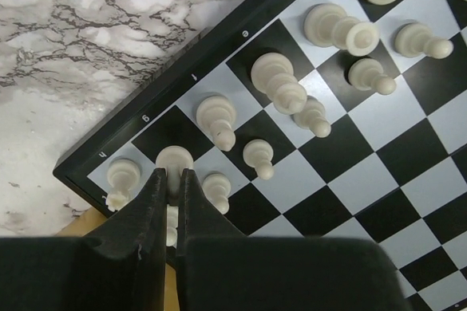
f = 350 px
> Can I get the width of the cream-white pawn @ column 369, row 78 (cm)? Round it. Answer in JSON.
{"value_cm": 2}
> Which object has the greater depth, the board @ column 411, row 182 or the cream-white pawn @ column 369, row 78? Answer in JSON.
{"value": "board"}
